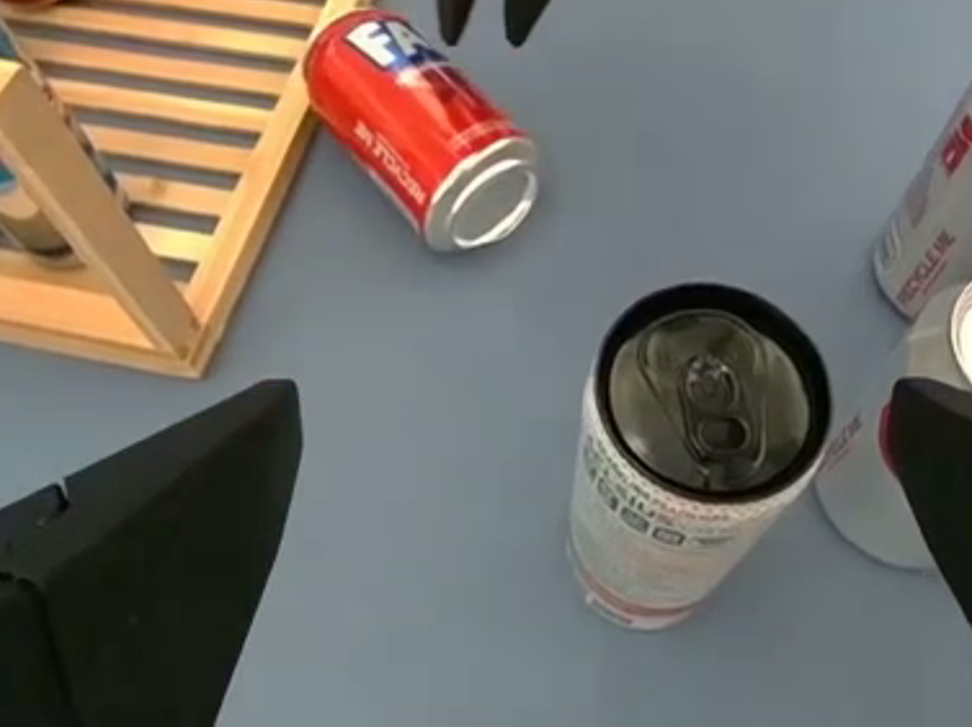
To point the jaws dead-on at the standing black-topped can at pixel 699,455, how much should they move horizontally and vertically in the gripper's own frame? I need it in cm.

Shift 3.1 centimeters to the right and 5.0 centimeters down.

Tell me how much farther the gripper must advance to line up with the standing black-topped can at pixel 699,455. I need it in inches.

Close to 2.7 inches.

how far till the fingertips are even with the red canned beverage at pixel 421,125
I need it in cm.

It's 25.3 centimeters.

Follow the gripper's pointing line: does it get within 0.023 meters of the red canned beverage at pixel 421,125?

No.

